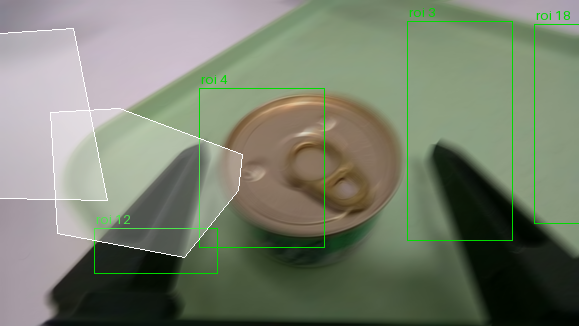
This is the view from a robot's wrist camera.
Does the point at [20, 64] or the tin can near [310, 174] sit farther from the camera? point at [20, 64]
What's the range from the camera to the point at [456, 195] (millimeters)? 98
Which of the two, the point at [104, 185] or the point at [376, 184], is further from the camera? point at [104, 185]
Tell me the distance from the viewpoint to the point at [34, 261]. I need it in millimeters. 130
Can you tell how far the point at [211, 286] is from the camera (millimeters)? 116
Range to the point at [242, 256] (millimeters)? 122
